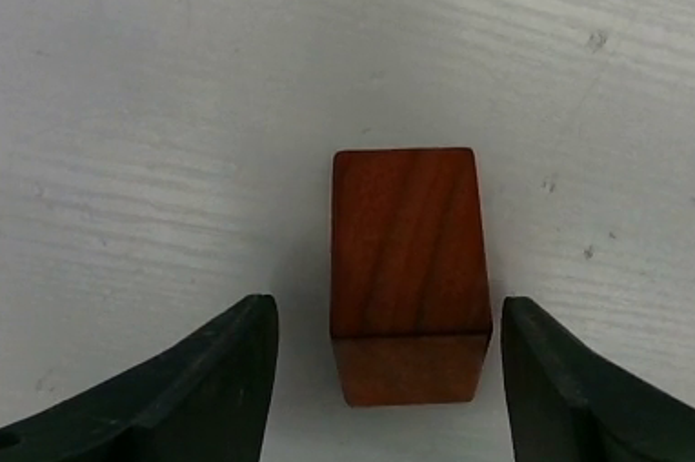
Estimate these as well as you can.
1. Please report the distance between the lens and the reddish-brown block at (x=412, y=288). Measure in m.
Estimated at 0.130 metres.
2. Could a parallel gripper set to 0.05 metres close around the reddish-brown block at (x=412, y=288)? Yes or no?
Yes.
